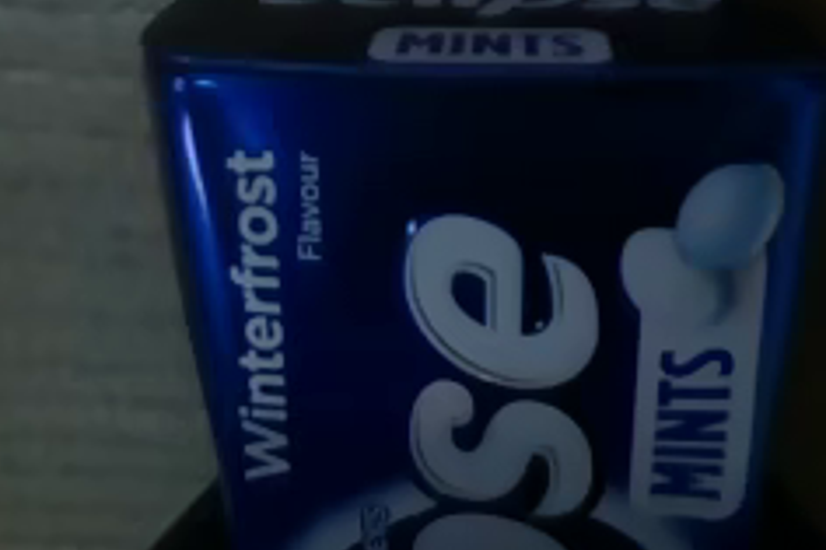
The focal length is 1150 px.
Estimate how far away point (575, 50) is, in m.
0.061
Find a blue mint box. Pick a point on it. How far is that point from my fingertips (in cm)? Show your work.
Where the fingertips would meet: at (522, 479), depth ~ 9.9 cm
Blue mint box: at (491, 359), depth ~ 6.3 cm
Forward = object depth - fingertip depth = 6.3 - 9.9 = -3.6 cm
Right of the fingertips ~ -0.2 cm
Down from the fingertips ~ -1.8 cm
Distance = sqrt(forward**2 + right**2 + down**2) = sqrt((-3.6)**2 + (-0.2)**2 + (-1.8)**2) = 4.0 cm
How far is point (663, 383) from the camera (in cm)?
6.3
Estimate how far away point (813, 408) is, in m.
0.092
